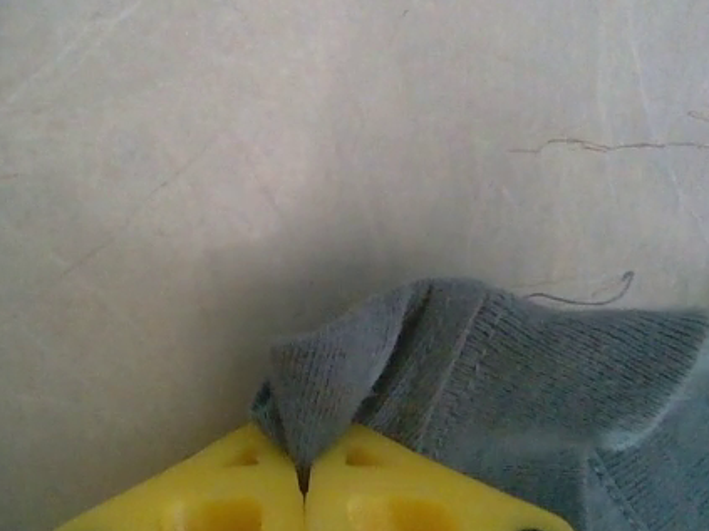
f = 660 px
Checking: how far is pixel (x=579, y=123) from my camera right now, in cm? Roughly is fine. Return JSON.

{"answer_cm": 12}

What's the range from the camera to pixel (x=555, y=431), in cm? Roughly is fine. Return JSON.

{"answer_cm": 11}

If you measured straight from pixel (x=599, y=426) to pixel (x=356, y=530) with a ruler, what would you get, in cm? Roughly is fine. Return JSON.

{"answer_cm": 5}

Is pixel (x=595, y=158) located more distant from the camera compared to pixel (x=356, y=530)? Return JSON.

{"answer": true}

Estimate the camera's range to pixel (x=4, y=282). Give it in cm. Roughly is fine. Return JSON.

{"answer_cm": 7}

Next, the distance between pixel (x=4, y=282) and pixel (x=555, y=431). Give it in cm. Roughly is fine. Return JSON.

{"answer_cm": 8}

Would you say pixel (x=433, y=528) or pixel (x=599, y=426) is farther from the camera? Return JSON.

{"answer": "pixel (x=599, y=426)"}

